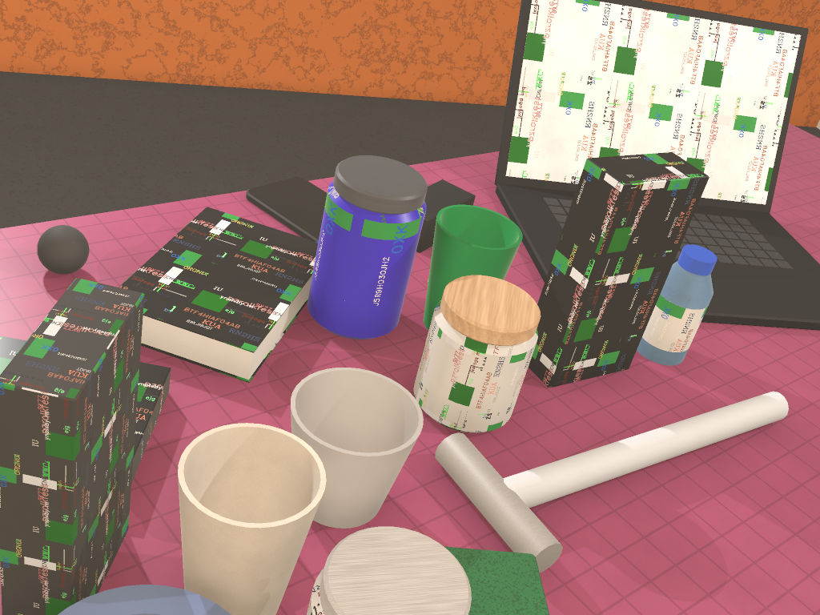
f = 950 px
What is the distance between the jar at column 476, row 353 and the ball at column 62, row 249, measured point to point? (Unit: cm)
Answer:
34.1
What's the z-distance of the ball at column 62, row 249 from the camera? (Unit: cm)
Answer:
75.3
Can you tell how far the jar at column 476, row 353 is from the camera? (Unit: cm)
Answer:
67.2
